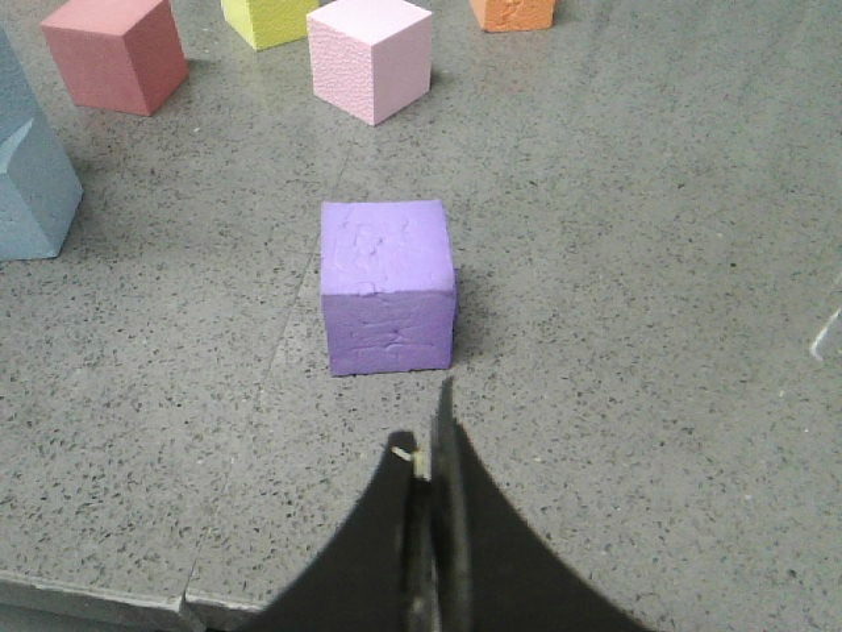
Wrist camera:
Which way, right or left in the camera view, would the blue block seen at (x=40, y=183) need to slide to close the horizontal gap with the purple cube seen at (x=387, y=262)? right
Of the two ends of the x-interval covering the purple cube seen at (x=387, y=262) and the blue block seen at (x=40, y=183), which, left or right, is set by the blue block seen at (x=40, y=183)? left
